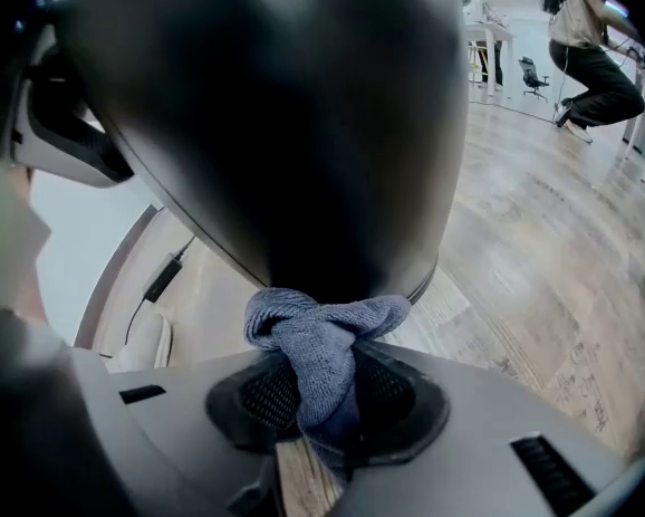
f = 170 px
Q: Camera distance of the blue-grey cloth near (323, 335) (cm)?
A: Close to 7.7 cm.
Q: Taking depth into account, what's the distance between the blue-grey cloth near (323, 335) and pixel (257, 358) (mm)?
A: Roughly 36 mm in a straight line.
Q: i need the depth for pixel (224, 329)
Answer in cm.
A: About 19.4 cm.
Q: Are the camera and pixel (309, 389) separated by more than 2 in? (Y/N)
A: Y
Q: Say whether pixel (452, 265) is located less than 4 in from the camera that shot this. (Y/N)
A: N
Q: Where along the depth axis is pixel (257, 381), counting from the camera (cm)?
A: 5.9 cm or so.
